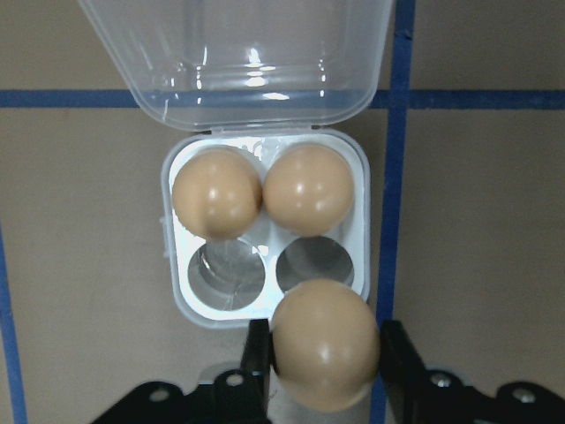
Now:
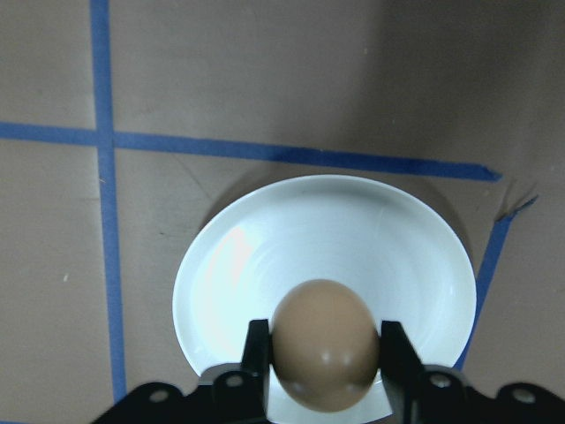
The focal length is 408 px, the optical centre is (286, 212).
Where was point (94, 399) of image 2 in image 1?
out of view
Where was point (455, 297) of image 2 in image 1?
out of view
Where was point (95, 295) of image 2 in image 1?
out of view
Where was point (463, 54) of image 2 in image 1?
out of view
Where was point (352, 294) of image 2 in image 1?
moved
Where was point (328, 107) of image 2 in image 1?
out of view
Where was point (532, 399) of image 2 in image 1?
on the gripper
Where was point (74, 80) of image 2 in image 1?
out of view
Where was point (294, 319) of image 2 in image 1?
moved
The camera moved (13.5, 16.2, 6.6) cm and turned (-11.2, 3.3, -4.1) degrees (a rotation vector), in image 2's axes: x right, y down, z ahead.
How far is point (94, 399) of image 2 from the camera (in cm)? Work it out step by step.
Match in image 1: out of view, so can't triangulate
Depth ≈ 30.2 cm
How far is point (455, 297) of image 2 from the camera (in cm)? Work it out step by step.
Match in image 1: out of view, so can't triangulate
Depth ≈ 25.1 cm
